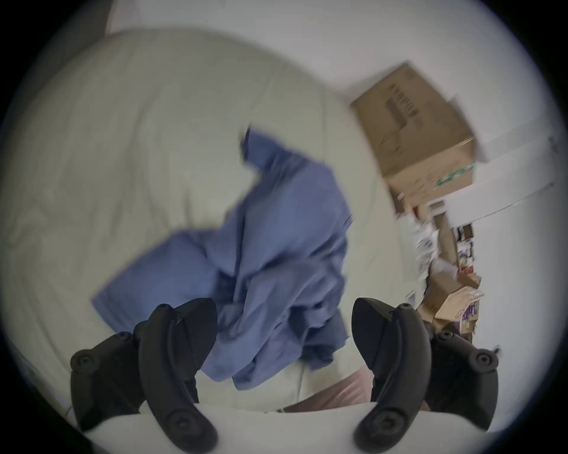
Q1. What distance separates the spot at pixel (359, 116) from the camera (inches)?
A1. 30.7 in

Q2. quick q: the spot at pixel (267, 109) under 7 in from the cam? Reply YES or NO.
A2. NO

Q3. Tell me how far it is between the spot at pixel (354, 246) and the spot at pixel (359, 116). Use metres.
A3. 0.841 m

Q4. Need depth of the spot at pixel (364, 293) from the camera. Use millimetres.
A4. 370 mm

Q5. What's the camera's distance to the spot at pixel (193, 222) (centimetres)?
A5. 20.4 cm

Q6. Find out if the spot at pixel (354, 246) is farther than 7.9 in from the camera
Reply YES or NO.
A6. YES

